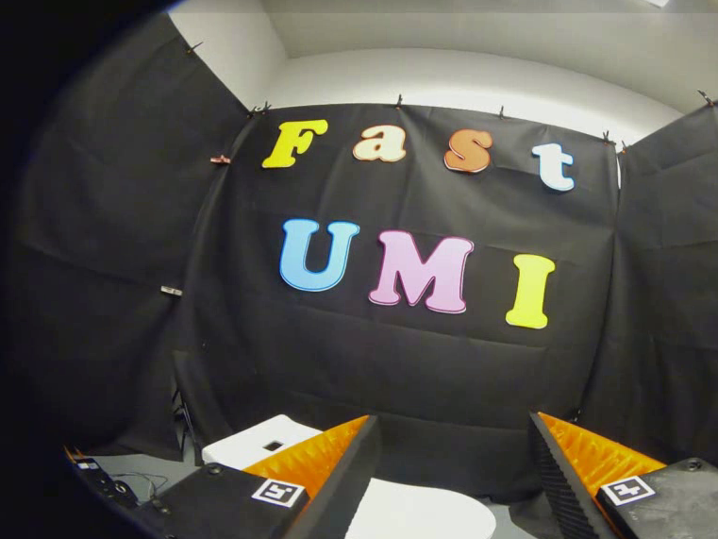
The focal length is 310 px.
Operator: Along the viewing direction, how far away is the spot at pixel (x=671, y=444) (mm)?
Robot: ~377 mm.
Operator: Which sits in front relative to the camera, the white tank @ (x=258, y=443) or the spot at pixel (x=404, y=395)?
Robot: The white tank @ (x=258, y=443).
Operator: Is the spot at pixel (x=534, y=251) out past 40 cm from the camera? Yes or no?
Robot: Yes.
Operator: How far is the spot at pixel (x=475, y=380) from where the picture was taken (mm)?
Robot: ~935 mm.
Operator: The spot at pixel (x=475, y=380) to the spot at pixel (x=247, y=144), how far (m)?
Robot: ~1.668 m.
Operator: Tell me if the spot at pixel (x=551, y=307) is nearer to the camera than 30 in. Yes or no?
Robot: No.
